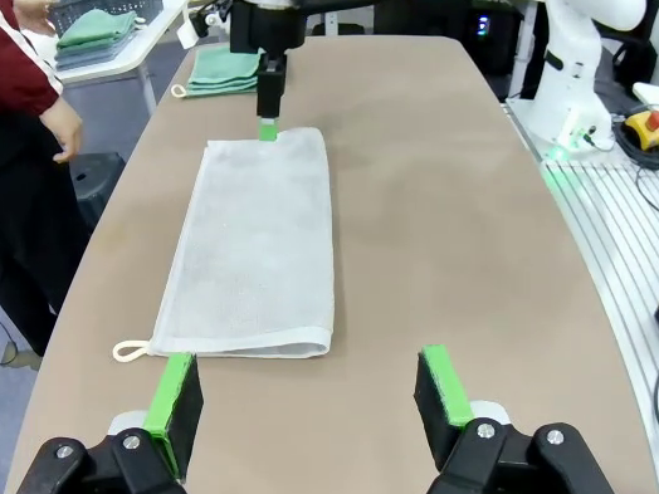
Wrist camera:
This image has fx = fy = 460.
the surface at <248, 19> depth value ... 47.3 cm.
more distant of the surface at <336, 226> / the surface at <395, 138> ... The surface at <395, 138>.
the surface at <248, 19> to the surface at <336, 226> straight line ... 26.3 cm.
the surface at <396, 363> camera depth ... 40.5 cm.
